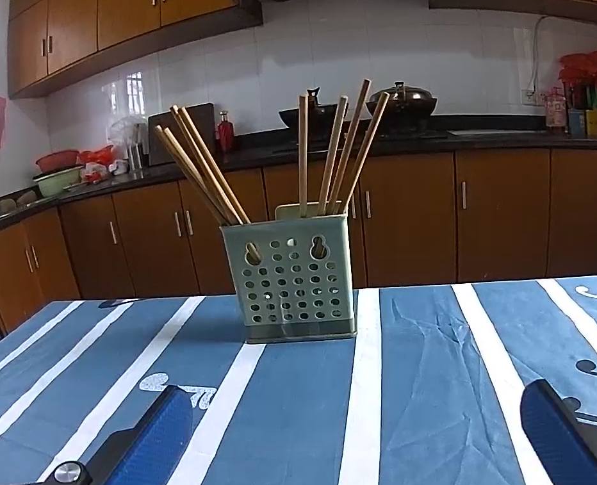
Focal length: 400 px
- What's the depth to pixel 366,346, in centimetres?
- I'd estimate 41.9 centimetres.
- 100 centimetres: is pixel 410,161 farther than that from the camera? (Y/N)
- Y
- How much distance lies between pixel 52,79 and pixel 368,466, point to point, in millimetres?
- Roughly 2622 millimetres.
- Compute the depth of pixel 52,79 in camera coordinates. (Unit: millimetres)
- Approximately 1961 millimetres.
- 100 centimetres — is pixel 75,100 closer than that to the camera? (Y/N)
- N
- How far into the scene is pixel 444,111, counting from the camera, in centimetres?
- Maybe 192.4 centimetres.
